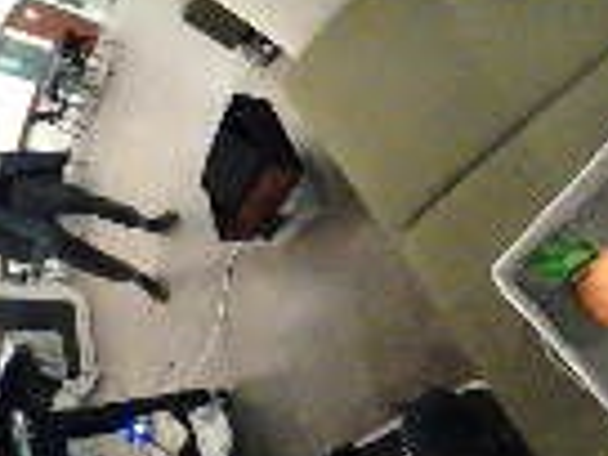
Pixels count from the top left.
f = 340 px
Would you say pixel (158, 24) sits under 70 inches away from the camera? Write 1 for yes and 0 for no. 0
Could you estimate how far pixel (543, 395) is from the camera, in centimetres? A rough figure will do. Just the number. 37
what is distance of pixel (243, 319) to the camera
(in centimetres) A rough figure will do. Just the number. 153
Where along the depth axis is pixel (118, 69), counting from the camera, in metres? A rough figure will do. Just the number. 4.18
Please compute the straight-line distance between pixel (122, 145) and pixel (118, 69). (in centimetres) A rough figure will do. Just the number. 183
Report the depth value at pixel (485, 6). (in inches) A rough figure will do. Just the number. 22
